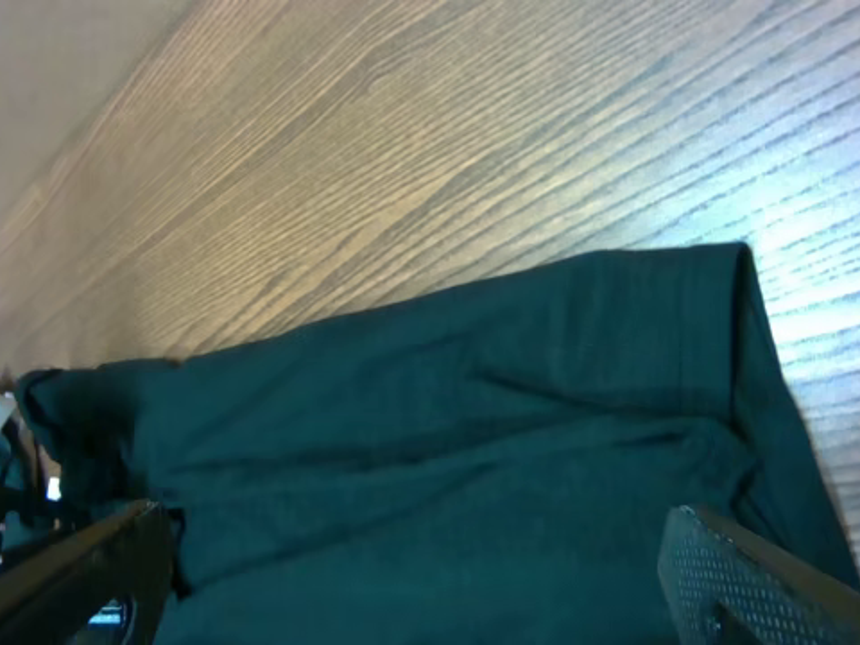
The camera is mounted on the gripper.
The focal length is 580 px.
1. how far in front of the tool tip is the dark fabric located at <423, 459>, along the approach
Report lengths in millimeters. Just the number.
188
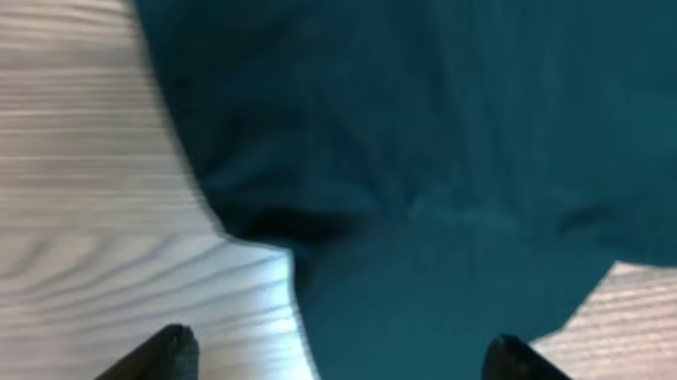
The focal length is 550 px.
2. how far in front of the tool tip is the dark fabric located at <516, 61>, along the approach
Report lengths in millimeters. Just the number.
159
